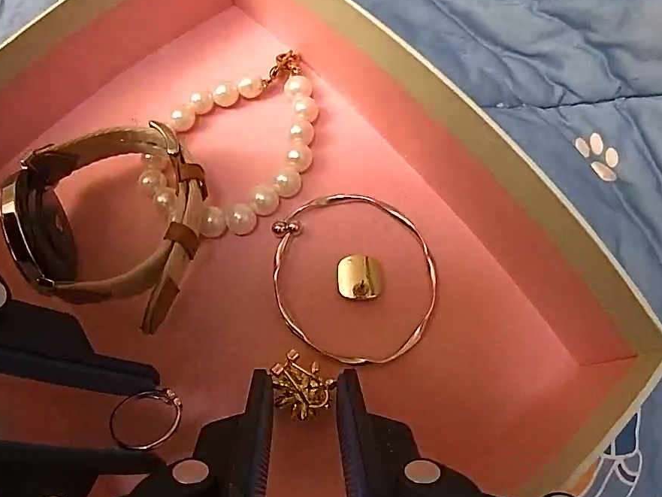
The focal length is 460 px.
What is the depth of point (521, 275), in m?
0.13
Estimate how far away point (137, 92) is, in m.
0.16
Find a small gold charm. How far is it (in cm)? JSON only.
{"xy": [301, 393], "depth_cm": 12.9}
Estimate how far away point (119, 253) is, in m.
0.15
